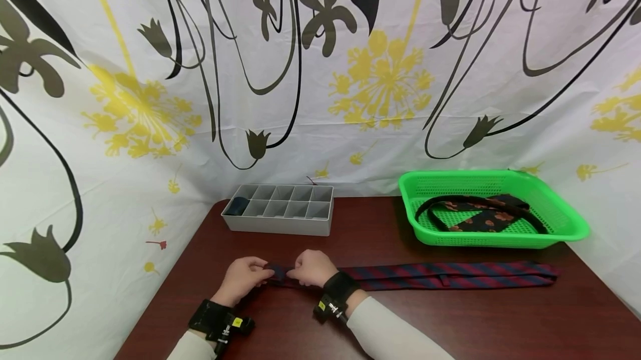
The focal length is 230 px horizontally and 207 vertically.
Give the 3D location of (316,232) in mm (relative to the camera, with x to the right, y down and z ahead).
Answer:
(-6, 160, 647)

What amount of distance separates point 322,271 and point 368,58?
50.4cm

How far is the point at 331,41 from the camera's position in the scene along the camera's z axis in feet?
1.584

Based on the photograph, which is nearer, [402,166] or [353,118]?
[353,118]

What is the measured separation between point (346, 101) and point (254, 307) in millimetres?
559

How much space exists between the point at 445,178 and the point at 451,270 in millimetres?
315

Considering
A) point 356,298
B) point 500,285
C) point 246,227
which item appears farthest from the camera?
point 246,227

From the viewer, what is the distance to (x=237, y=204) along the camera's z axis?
691 mm

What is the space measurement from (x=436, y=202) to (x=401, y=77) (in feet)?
1.347

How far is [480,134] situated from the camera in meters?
0.622

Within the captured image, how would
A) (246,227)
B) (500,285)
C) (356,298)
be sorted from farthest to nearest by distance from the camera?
(246,227) → (500,285) → (356,298)

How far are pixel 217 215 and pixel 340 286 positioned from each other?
50.1cm

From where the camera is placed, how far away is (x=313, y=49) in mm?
495

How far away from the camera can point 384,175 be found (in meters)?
0.726

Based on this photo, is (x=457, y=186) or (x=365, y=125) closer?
(x=365, y=125)

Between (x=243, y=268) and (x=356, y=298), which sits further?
(x=243, y=268)

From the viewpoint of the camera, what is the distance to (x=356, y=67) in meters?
0.515

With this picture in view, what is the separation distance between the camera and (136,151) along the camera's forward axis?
536mm

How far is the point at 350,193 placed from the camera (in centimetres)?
77.4

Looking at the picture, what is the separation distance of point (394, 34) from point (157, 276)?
2.708 feet

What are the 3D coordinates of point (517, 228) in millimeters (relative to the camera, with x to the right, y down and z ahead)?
(528, 143, 622)

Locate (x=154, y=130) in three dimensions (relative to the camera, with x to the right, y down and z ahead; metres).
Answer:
(-0.370, -0.124, 0.530)

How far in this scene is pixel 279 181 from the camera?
2.462 ft
